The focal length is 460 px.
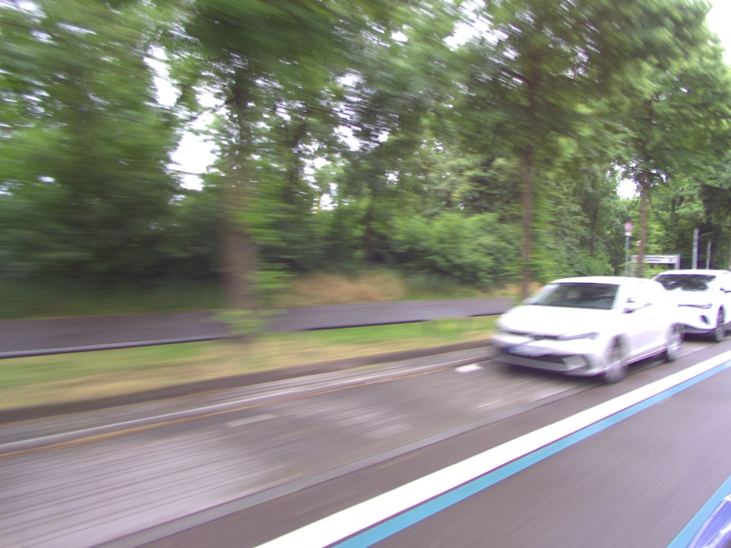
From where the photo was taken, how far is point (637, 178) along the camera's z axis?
18.0 metres

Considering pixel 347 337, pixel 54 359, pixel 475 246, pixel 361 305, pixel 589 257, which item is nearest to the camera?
pixel 54 359

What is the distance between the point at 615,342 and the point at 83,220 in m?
10.3

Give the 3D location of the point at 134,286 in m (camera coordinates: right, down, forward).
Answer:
(-5.45, 0.28, 10.99)

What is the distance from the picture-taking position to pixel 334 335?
835 centimetres

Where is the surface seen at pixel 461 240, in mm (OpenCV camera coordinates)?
(4105, -1382, 19595)

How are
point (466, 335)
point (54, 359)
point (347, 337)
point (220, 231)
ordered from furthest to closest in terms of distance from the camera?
point (220, 231) > point (466, 335) > point (347, 337) > point (54, 359)

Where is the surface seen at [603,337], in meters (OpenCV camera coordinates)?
(3.20, 0.82, 6.20)

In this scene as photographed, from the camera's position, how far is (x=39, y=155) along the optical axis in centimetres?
1008

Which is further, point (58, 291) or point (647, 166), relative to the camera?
point (647, 166)

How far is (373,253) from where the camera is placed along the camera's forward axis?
19.7 metres

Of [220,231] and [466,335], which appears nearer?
[466,335]

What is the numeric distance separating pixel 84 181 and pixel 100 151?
34.7 inches

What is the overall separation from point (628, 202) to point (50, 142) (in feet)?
252

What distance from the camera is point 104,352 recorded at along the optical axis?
627 cm

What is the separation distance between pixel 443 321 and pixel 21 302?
8.86m

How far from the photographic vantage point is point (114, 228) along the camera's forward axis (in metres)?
10.8

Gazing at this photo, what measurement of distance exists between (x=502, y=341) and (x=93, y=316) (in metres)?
8.02

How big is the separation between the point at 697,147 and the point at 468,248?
28.3 feet

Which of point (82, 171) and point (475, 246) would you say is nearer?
point (82, 171)

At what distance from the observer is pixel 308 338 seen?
308 inches

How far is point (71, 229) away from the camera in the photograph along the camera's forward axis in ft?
34.3

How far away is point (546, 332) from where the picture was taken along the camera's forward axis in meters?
6.49
